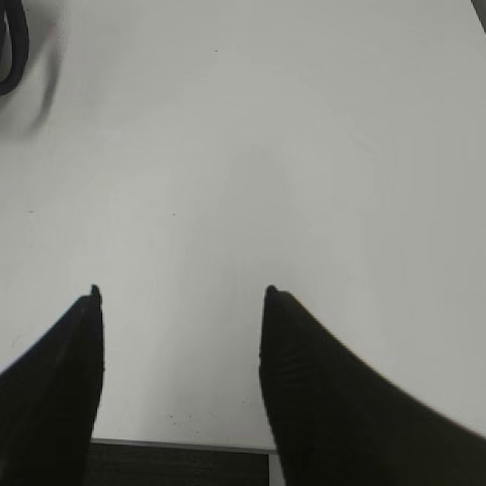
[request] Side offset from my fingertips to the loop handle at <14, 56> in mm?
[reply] 128mm to the left
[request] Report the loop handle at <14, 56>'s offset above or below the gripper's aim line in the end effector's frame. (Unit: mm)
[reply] 30mm up
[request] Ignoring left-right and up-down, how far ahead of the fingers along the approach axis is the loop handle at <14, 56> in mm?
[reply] approximately 324mm
